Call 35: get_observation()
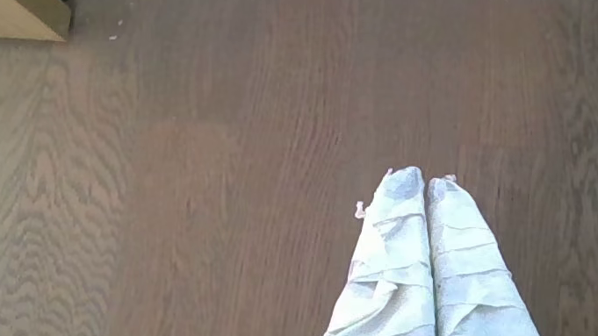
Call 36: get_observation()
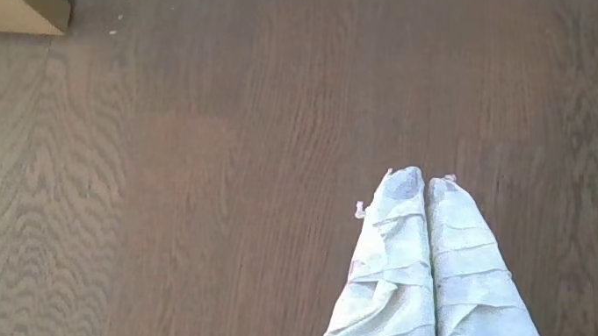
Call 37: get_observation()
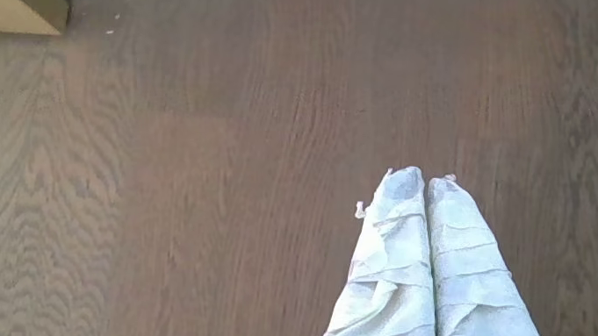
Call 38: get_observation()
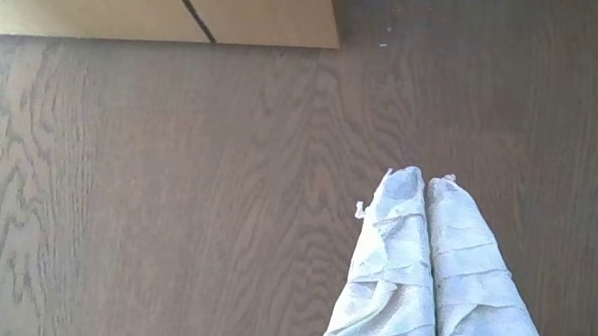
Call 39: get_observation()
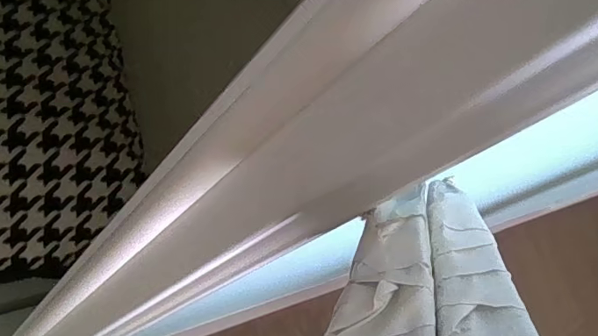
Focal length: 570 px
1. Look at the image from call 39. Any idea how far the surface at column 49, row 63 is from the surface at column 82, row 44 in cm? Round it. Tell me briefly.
Looks like 4 cm.
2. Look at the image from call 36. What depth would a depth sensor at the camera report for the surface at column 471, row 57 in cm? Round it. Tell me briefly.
The depth is 72 cm.
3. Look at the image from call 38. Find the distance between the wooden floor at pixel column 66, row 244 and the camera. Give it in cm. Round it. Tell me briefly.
It's roughly 73 cm from the lens.
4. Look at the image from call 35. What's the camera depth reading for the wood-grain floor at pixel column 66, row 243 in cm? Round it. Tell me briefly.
Around 74 cm.
